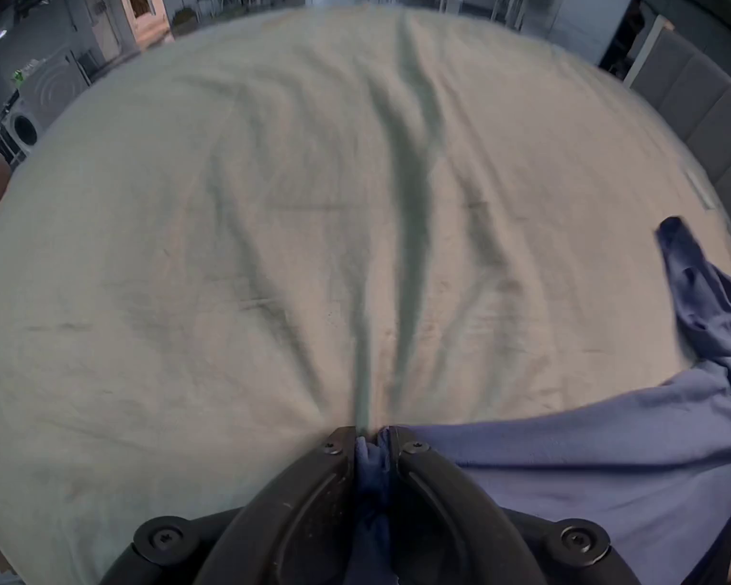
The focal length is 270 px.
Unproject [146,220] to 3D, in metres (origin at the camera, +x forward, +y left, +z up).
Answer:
(0.122, 0.126, 0.044)

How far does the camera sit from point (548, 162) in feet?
0.497

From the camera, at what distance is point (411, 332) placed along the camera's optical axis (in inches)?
4.43

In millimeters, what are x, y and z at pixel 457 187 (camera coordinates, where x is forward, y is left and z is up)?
(130, -47, 55)

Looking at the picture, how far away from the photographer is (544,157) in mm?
153

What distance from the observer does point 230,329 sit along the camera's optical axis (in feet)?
0.367

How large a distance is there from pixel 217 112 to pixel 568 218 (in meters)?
0.256

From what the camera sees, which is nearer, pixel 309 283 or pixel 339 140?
pixel 309 283

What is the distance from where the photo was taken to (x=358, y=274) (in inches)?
4.61

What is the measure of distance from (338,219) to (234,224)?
0.051 metres

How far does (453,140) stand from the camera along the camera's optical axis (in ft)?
0.459

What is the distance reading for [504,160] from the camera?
0.146 meters

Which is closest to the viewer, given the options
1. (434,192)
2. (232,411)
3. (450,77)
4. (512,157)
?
(232,411)

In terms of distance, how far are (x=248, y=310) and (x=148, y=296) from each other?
58 mm

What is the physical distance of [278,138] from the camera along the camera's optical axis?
144 millimetres

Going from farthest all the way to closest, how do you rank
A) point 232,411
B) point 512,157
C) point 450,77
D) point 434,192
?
point 450,77, point 512,157, point 434,192, point 232,411

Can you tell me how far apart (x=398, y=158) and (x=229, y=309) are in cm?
11.6

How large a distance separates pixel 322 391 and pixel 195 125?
0.206 m

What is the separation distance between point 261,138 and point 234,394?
0.145 m

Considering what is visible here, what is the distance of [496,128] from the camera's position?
157 millimetres

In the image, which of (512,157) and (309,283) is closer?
(309,283)

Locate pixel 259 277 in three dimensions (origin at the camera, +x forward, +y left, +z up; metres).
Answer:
(0.115, 0.047, 0.007)
